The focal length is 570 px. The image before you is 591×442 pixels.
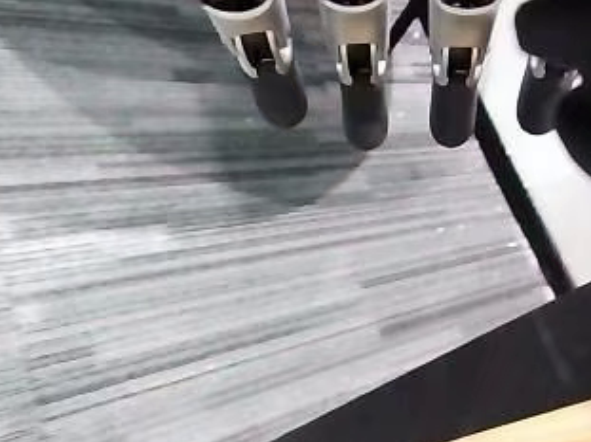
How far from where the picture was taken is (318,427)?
425 mm

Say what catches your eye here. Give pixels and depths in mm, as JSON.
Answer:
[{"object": "grey floor", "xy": [33, 183], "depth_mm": 726}]

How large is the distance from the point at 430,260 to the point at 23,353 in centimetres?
53.9

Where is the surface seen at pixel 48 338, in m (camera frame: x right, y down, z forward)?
(-0.246, 0.124, 0.649)

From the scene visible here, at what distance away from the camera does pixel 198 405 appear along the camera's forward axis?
659 mm

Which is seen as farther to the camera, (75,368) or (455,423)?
(75,368)

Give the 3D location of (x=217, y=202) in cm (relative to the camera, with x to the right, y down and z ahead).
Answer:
(-9.7, -2.3, 79.4)

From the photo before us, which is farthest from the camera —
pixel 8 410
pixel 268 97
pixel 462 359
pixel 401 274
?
pixel 401 274

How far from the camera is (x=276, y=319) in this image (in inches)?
29.14

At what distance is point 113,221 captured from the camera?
0.735 metres

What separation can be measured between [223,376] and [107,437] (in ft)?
0.424

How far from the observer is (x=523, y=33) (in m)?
0.076

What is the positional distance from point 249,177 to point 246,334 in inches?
9.04

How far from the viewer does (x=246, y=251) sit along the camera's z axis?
772 mm

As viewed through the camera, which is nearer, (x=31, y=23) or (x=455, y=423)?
(x=455, y=423)

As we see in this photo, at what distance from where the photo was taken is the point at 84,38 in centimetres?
84.1

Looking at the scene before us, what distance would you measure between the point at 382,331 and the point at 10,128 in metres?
0.502

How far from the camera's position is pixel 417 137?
1017mm
